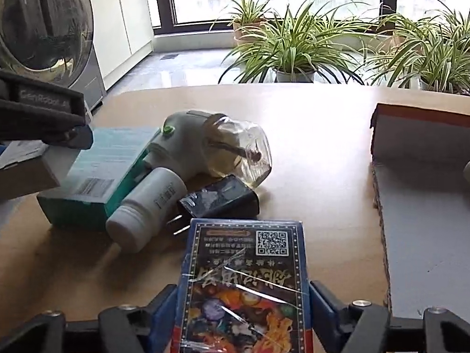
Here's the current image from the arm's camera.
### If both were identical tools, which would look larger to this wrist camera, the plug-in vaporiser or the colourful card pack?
the colourful card pack

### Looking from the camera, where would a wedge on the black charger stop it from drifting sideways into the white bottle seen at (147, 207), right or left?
left

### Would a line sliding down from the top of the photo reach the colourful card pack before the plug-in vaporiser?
no

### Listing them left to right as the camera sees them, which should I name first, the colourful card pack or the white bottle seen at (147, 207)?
the white bottle

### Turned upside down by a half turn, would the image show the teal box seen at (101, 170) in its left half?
no

